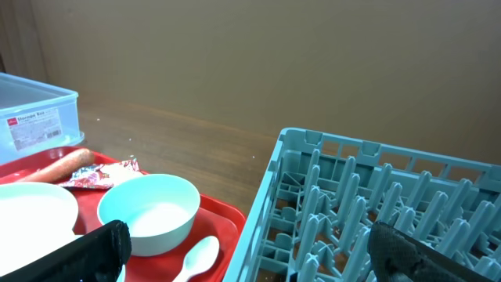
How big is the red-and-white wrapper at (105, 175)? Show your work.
True size ≈ 11.8 cm
Opposite edges: (61, 182), (139, 171)
Size in the image = sqrt((139 - 61)^2 + (182 - 171)^2) = 79 px
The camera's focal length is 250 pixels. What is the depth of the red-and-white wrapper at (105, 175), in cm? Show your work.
Distance from the camera = focal length * true size / size in the image = 250 * 11.8 / 79 = 37.3 cm
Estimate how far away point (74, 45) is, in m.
0.770
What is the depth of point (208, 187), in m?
0.432
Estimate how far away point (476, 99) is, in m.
0.473
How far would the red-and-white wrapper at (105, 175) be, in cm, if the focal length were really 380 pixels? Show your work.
Distance from the camera = focal length * true size / size in the image = 380 * 11.8 / 79 = 56.8 cm
